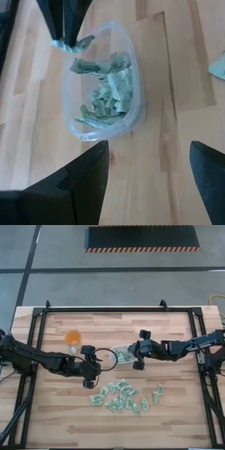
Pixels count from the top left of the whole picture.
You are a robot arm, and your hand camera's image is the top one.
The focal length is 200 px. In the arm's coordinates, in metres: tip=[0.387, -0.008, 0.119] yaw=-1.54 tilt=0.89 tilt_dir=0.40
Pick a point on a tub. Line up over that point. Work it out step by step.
Tub: at (105, 87)
Spot straight below the gripper: (188, 179)
Error right in the picture: about -0.070 m
Error up in the picture: about 0.097 m
Picture right, in the arm's axes = (cos(yaw), sin(yaw)) = (cos(-1.54), sin(-1.54)) = (0.031, -1.000)
Picture up, in the arm's axes = (-sin(yaw), cos(yaw)) = (1.000, 0.031)
Move = error right * picture right + error up * picture up = -0.070 * (0.031, -1.000) + 0.097 * (1.000, 0.031) = (0.095, 0.073) m
New position = tip + move = (0.387, -0.008) + (0.095, 0.073) = (0.482, 0.065) m
Distance to move = sqrt(0.095^2 + 0.073^2) = 0.120 m
Lined up already (within 0.02 m)? 0.120 >= 0.02, so no
